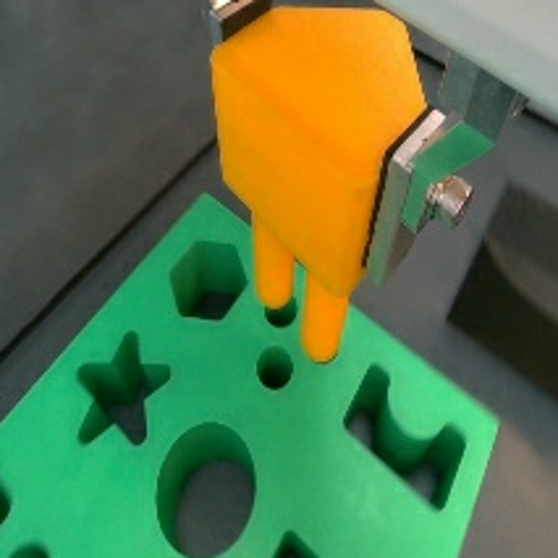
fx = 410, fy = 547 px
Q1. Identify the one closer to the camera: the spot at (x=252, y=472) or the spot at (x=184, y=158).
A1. the spot at (x=252, y=472)

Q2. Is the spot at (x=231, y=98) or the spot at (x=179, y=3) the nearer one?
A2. the spot at (x=231, y=98)

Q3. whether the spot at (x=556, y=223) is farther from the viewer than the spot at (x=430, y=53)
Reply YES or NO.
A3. NO

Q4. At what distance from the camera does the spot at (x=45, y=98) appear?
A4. 29.9cm

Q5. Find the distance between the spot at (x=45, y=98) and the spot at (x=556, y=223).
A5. 40.1cm

